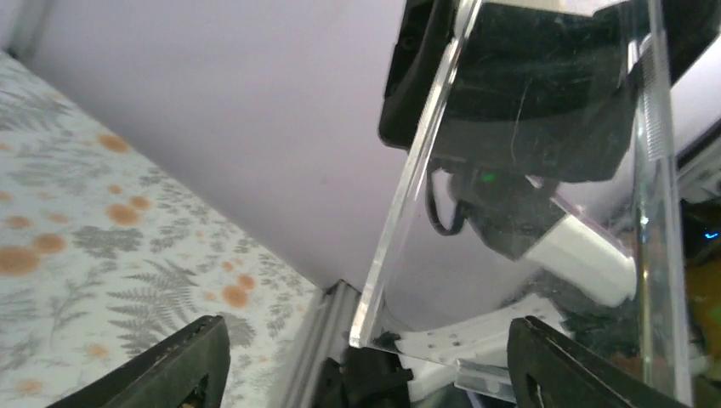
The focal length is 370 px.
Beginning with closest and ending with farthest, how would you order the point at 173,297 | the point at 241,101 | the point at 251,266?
the point at 173,297
the point at 251,266
the point at 241,101

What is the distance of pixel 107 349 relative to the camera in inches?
14.77

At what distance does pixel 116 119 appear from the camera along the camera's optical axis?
26.88 inches

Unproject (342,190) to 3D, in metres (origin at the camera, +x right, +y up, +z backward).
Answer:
(-0.037, 0.023, -0.696)

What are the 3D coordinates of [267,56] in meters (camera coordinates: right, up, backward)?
(-0.162, 0.250, -0.626)

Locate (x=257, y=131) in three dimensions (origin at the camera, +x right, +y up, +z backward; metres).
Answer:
(-0.191, 0.131, -0.671)

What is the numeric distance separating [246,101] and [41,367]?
0.471 meters

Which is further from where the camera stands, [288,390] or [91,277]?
[288,390]

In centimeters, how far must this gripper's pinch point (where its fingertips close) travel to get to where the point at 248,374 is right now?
43.2

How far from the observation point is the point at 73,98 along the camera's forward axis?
0.679 meters

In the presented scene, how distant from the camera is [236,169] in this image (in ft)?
2.292

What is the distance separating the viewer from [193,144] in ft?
2.260

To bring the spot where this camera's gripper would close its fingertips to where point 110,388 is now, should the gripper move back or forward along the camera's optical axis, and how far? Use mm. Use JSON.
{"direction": "back", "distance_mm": 36}

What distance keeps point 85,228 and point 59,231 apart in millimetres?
29

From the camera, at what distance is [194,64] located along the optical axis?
2.101 feet

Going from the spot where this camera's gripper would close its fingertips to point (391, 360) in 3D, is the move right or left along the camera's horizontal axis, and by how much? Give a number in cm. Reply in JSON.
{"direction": "right", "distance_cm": 3.1}

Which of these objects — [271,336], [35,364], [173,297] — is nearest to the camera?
[35,364]

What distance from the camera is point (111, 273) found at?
1.447 feet

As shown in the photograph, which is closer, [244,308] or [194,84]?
[244,308]

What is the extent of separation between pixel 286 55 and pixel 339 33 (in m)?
0.097

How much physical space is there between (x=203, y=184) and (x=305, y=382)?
1.345 feet

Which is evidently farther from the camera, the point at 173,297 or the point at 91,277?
the point at 173,297

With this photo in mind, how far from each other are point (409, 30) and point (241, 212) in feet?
2.042

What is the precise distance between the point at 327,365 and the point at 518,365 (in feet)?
1.664

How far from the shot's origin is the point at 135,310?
0.425 meters

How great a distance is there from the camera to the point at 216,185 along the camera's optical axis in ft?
2.337

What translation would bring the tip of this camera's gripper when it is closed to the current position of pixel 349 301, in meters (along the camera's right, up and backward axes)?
(-0.026, -0.159, -0.630)
